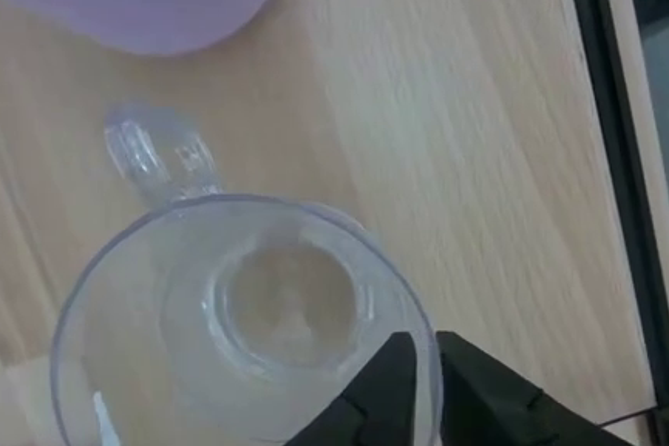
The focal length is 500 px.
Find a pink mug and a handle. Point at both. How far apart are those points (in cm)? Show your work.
Pink mug: at (147, 19), depth ≈ 29.3 cm
Handle: at (158, 150), depth ≈ 30.4 cm
Gap across the image ≈ 7.5 cm
Depth gap = 30.4 - 29.3 = 1.1 cm
Straight-line distance = sqrt(gap across the image^2 + depth gap^2) = sqrt(7.5^2 + 1.1^2) = 7.6 cm
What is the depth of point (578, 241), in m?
0.33
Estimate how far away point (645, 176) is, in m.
0.32
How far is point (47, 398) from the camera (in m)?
0.32
